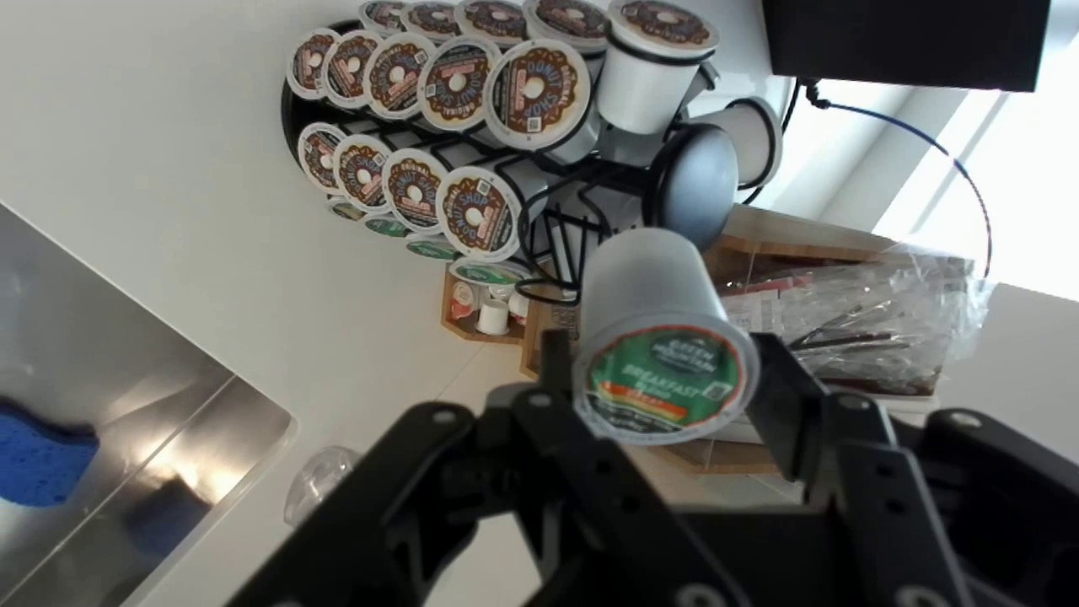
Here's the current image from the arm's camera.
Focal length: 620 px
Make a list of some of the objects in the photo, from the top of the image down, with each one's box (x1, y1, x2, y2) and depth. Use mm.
- white creamer cup: [597, 0, 719, 135], 252 mm
- black box: [762, 0, 1049, 92], 693 mm
- white creamer cup: [364, 33, 436, 121], 347 mm
- white creamer cup: [418, 36, 502, 132], 310 mm
- white creamer cup: [483, 40, 601, 164], 267 mm
- stainless steel sink: [0, 207, 292, 607], 678 mm
- white creamer cup: [573, 228, 760, 445], 145 mm
- clear plastic bag: [722, 245, 992, 395], 429 mm
- wooden organizer box: [440, 266, 526, 345], 636 mm
- blue sponge: [0, 398, 99, 508], 584 mm

